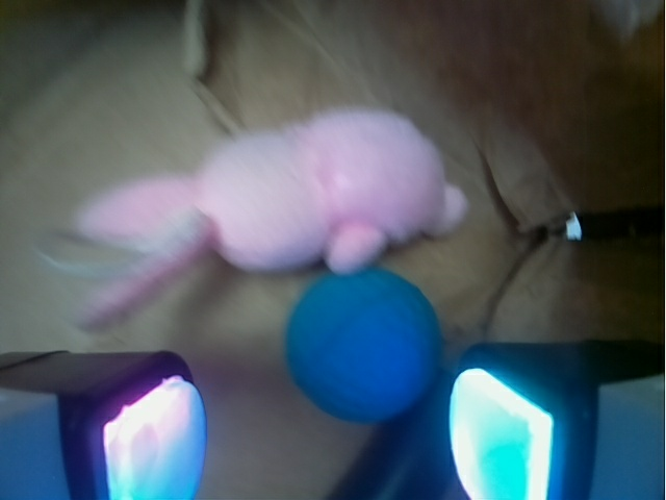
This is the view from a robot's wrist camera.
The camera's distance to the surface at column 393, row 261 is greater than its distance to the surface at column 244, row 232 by 3.7 cm.
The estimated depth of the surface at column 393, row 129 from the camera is 8.1 cm.
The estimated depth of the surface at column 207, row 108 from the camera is 11.2 cm.
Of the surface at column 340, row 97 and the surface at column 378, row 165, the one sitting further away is the surface at column 340, row 97.
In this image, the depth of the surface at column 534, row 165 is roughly 10.8 cm.
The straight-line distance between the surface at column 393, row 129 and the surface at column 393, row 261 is 4.3 cm.
